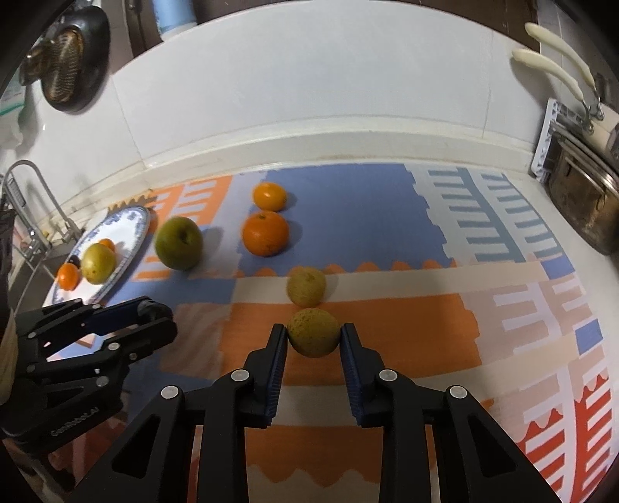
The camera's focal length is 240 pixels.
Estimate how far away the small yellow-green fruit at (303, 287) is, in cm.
16.0
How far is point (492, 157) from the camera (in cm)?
28.2
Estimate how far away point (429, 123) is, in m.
0.275
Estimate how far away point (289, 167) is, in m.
0.307
